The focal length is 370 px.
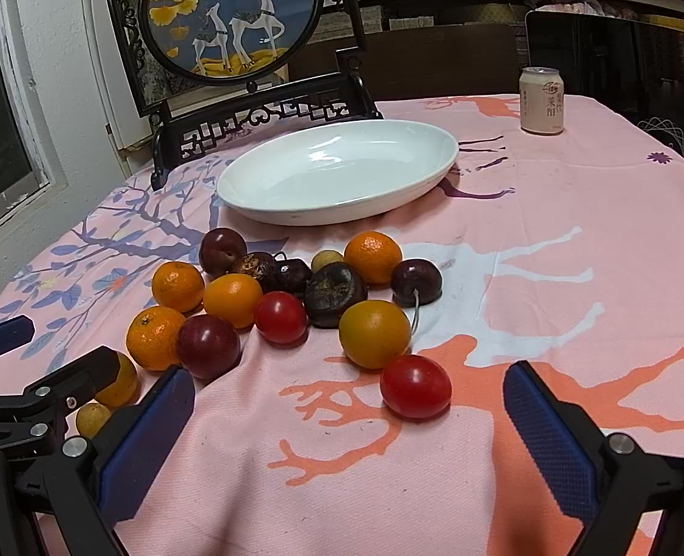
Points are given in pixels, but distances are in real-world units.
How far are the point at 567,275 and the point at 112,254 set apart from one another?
45.3 centimetres

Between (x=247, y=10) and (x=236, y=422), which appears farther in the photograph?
(x=247, y=10)

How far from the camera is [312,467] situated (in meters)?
0.148

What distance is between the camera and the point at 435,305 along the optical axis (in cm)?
22.4

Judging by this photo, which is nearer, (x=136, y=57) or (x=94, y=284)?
(x=94, y=284)

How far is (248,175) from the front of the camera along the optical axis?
1.373ft

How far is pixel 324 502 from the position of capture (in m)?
0.136

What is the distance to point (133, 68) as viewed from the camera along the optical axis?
19.15 inches

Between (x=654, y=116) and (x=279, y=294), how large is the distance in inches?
52.35

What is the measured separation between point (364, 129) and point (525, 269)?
0.317 meters

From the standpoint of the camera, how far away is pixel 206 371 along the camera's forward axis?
7.72 inches

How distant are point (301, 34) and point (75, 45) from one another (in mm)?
1195

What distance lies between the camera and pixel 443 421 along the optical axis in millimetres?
160

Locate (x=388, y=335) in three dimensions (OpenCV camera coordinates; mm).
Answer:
(23, 28, 181)

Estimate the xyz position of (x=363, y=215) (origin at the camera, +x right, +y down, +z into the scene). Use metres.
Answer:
(0.017, -0.050, 0.296)

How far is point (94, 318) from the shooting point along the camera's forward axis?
0.919 ft

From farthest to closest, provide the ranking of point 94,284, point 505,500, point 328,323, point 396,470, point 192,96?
1. point 192,96
2. point 94,284
3. point 328,323
4. point 396,470
5. point 505,500

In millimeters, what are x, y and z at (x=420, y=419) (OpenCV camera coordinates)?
(37, 67, 164)

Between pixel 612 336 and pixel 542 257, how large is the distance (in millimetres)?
84

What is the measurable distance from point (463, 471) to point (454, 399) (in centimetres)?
4.0

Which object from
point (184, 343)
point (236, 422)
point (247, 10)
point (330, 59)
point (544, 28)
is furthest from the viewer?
point (330, 59)

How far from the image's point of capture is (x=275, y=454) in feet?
0.513

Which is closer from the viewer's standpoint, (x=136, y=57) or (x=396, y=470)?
(x=396, y=470)
